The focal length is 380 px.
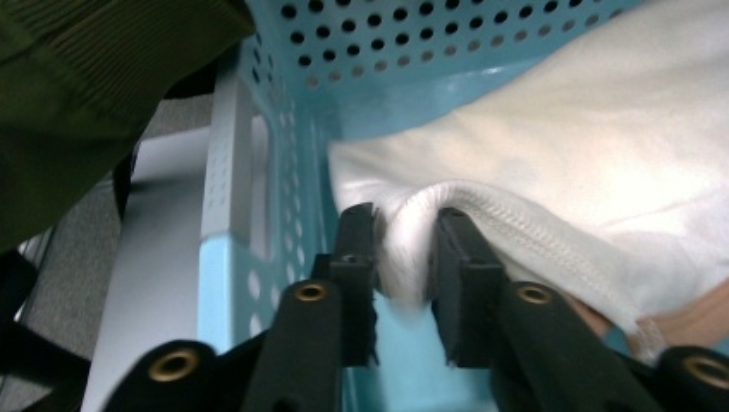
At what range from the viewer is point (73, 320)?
3.298ft

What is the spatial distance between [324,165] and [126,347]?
146 millimetres

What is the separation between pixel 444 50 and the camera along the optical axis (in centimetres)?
23.7

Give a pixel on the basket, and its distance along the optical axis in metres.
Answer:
(262, 284), 0.131 metres

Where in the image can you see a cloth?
(551, 146)

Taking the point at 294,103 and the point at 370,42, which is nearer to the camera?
the point at 370,42

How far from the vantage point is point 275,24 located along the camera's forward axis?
20.3cm

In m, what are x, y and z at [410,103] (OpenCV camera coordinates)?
(0.031, -0.069, 0.251)

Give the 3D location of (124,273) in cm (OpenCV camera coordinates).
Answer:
(-14.1, 4.0, 21.8)

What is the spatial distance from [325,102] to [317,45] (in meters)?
0.04

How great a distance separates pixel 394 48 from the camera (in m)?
0.23

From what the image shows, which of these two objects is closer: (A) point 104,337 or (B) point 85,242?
(A) point 104,337

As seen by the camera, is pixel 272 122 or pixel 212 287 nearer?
pixel 212 287

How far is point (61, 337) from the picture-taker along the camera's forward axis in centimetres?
98.5

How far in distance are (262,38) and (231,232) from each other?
12.4 cm

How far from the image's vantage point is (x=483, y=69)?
9.99 inches

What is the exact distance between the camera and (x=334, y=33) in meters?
0.21

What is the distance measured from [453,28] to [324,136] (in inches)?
4.10

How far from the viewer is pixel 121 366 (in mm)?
189
